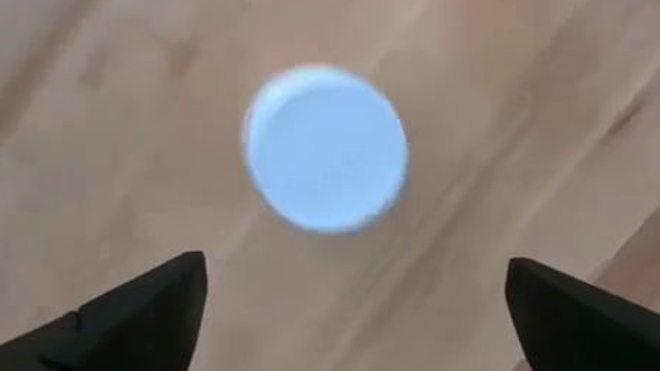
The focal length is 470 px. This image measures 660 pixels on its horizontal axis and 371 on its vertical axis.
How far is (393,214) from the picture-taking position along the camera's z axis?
18.7cm

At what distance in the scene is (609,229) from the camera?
0.669 feet

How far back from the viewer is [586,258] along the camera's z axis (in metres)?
0.20

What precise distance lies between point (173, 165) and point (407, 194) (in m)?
0.09

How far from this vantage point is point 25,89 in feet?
0.51

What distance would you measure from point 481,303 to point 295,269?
8.2 centimetres

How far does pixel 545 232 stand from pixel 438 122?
0.224 feet

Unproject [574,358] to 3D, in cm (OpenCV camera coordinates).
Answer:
(4.4, 3.1, 8.3)

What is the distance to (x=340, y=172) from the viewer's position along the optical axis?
10.7 cm

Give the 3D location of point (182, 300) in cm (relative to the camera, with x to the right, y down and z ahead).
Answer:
(-2.9, 2.2, 9.0)

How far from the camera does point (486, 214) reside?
0.19m

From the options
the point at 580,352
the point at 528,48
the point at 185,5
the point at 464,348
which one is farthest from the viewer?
the point at 464,348

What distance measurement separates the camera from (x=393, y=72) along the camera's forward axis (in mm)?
176

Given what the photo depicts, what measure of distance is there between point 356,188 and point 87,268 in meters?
0.12

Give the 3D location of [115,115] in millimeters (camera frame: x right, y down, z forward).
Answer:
(-75, -24, 163)

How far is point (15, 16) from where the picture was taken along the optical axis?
152mm

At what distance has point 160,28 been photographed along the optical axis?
16.0 cm

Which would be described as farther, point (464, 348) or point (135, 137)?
point (464, 348)

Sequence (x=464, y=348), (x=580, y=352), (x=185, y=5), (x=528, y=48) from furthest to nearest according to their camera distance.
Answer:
(x=464, y=348) → (x=528, y=48) → (x=185, y=5) → (x=580, y=352)

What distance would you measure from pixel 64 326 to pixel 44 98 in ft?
0.39

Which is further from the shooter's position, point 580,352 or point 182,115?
point 182,115

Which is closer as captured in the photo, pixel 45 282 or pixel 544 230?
pixel 45 282
